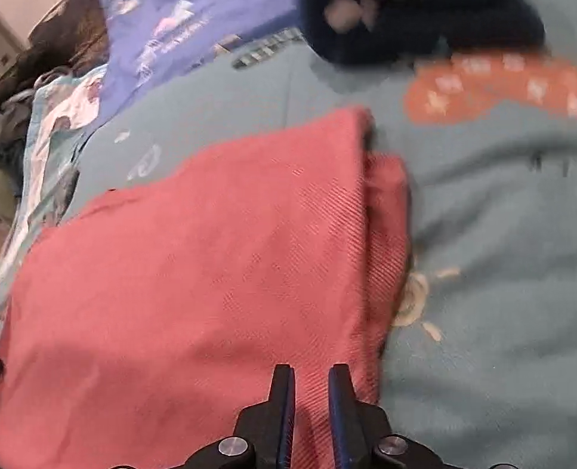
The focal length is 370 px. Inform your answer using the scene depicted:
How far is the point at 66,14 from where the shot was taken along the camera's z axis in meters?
1.055

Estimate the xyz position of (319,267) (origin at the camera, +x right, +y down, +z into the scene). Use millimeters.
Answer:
(13, 14, 159)

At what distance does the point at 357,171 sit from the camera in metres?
0.177

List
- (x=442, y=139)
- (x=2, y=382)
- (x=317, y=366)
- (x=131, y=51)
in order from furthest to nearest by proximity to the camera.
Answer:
(x=131, y=51)
(x=2, y=382)
(x=442, y=139)
(x=317, y=366)

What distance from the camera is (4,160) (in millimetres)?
1020

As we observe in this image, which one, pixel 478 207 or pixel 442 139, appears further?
pixel 442 139

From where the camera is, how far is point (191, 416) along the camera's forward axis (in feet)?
0.482

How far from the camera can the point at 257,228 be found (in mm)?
192

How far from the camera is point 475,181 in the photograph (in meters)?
0.165

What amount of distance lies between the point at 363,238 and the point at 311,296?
3.3cm

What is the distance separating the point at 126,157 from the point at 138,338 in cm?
29.7

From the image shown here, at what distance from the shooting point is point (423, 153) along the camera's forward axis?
191 millimetres

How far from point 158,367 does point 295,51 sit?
34.6 centimetres

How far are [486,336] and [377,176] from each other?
95mm

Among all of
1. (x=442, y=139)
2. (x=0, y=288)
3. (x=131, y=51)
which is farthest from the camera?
(x=131, y=51)

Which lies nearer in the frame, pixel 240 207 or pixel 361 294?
pixel 361 294

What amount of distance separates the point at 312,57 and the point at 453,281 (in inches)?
11.26

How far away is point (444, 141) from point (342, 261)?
0.321 feet

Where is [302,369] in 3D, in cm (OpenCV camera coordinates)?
(0.5, 5.3, 13.8)

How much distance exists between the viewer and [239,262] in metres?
0.185

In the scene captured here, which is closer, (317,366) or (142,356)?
(317,366)

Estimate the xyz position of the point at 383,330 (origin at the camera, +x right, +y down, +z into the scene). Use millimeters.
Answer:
(38, 38, 140)

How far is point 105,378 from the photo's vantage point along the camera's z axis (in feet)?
0.592
